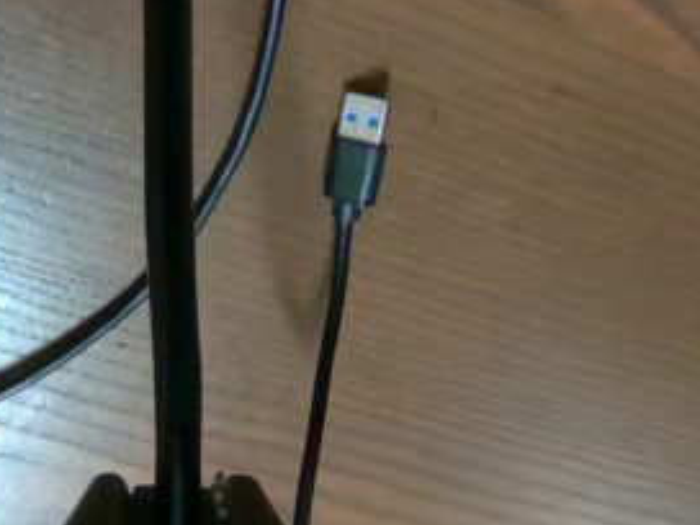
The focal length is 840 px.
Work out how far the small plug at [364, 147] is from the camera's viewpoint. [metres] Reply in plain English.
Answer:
Maybe 0.233 m.
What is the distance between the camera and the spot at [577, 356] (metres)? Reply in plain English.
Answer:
Around 0.307 m.
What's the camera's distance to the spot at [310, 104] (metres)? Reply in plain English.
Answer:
Estimated at 0.225 m.
